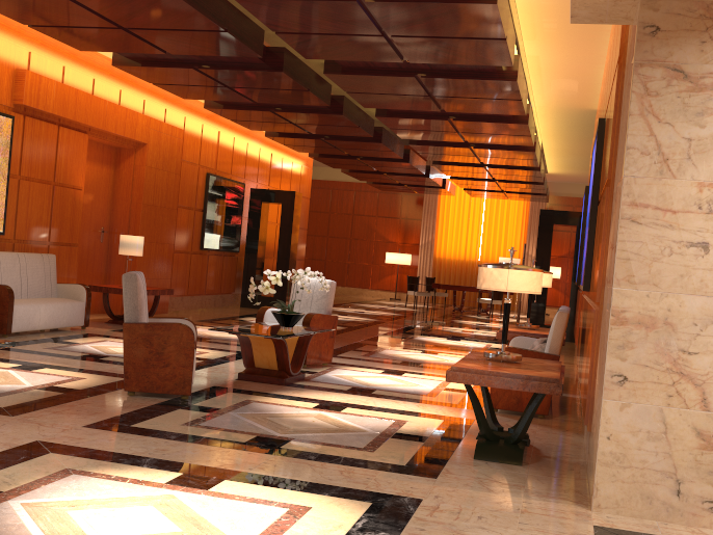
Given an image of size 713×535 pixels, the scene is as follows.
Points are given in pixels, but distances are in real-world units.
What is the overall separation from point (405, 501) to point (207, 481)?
1041 mm

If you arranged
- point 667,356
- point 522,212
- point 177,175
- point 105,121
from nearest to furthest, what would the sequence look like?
point 667,356, point 105,121, point 177,175, point 522,212

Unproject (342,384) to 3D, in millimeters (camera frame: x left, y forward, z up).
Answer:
(137, 8919, -1138)

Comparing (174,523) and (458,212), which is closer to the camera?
(174,523)

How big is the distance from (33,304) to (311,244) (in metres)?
20.4

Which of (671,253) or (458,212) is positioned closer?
(671,253)

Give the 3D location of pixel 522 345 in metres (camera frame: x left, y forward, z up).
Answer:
(-1.72, 9.60, -0.81)

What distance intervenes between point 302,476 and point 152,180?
34.0 ft

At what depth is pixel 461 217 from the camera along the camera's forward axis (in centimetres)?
2962

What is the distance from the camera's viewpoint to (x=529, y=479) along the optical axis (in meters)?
5.57

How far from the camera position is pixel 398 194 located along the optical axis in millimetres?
30219

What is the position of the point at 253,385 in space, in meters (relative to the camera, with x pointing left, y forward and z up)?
(0.94, 8.31, -1.07)

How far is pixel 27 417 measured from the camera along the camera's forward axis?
6.01 meters

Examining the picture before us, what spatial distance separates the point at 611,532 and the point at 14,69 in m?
9.25

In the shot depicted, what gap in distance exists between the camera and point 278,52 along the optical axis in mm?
10545

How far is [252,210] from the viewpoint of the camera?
19.1 m

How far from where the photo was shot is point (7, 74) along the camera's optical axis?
11.0 meters

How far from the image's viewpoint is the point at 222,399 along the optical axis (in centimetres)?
742

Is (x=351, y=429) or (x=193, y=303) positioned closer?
(x=351, y=429)

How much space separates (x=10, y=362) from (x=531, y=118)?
8215mm

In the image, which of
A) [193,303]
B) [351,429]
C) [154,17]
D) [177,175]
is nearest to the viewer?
[351,429]

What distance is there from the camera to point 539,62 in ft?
42.4

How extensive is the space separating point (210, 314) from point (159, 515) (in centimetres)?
1246
